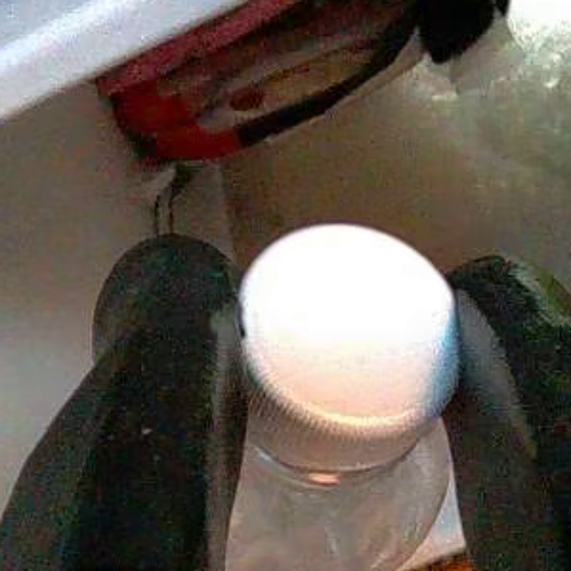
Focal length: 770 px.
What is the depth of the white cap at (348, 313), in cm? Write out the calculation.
Actual span ≈ 2.9 cm
Edge pixels: (343, 226), (357, 468)
Span in the image = √((357 − 343)² + (468 − 226)²) = 242 px
Distance from the camera = focal length × actual span ÷ span in the image = 770 × 2.9 ÷ 242 = 9.2 cm
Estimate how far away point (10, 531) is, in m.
0.06
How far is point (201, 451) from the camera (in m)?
0.06
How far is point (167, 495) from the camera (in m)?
0.06
